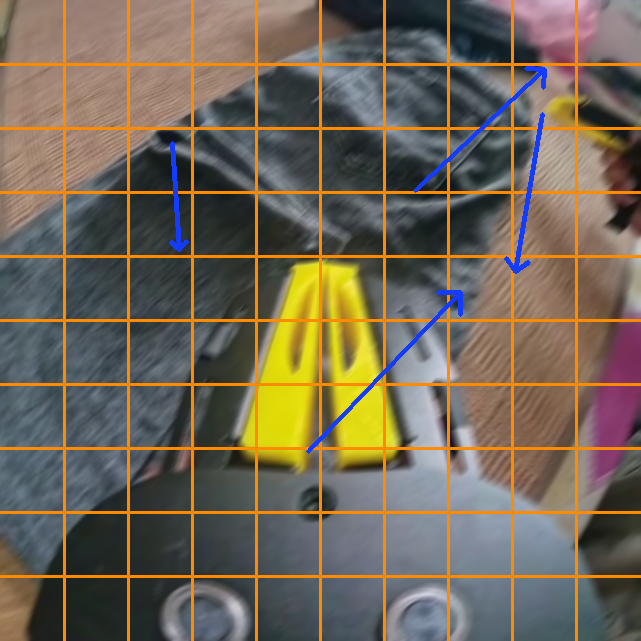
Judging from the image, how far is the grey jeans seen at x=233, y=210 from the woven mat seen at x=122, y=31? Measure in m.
0.604 metres

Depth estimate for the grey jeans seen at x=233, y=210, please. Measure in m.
0.340 metres

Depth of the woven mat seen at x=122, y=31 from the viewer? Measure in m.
0.410 metres

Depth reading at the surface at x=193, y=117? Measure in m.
0.364 metres

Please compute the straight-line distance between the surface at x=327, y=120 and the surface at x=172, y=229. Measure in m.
0.268 metres

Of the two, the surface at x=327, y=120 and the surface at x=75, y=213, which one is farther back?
The surface at x=327, y=120

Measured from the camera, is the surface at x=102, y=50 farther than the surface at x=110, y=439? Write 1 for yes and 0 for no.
1

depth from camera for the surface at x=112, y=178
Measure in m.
0.317 metres

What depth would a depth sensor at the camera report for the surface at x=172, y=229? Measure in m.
0.323 metres

